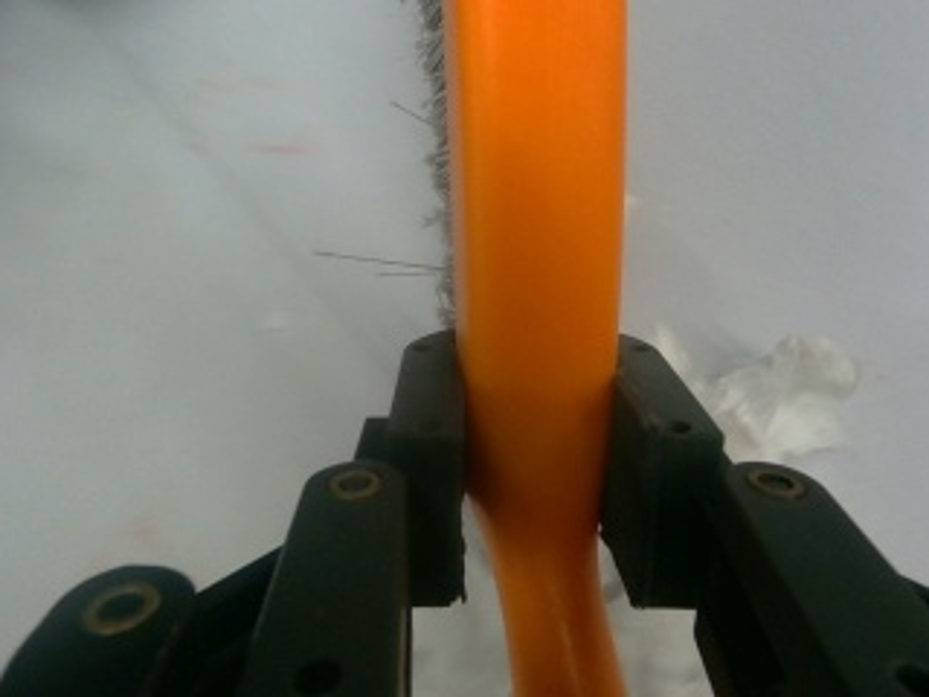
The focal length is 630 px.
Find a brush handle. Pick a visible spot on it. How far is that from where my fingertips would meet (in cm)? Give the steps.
Where the fingertips would meet: pixel (519, 384), depth ≈ 11.2 cm
Brush handle: pixel (532, 50), depth ≈ 7.6 cm
Forward = object depth − fingertip depth = 7.6 − 11.2 = -3.6 cm
Right of the fingertips ≈ -0.1 cm
Down from the fingertips ≈ -4.3 cm
Total distance = √(forward² + right² + down²) = √((-3.6)² + (-0.1)² + (-4.3)²) = 5.6 cm
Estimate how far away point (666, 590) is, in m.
0.079
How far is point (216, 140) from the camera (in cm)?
20.5
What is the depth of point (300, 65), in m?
0.200
